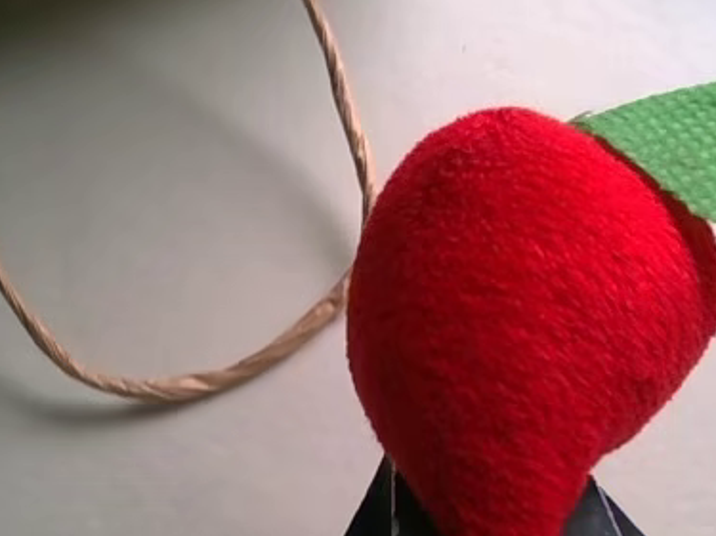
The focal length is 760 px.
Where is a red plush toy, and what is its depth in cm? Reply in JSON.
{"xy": [539, 277], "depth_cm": 6.9}
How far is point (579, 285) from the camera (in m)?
0.069
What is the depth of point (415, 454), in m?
0.070
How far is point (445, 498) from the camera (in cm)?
6.7
